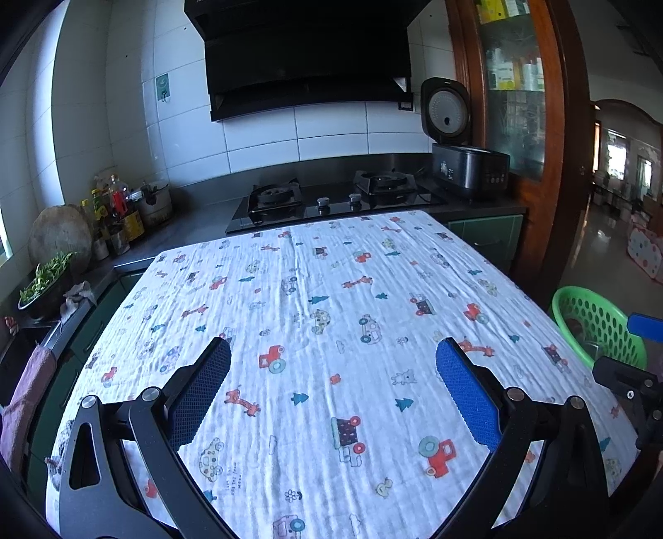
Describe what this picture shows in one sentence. A robot gripper's two jaws reach over a white cloth printed with small vehicles and animals, spread out in a kitchen with a stove, a range hood and dark counters.
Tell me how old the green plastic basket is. Can't tell from the photo.
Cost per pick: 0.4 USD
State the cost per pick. The cost per pick is 0.4 USD.
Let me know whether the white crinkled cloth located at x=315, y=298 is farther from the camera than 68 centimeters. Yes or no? No.
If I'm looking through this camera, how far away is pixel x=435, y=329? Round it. I'd estimate 31 centimeters.
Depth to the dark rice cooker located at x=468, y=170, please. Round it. That's 76 centimeters.
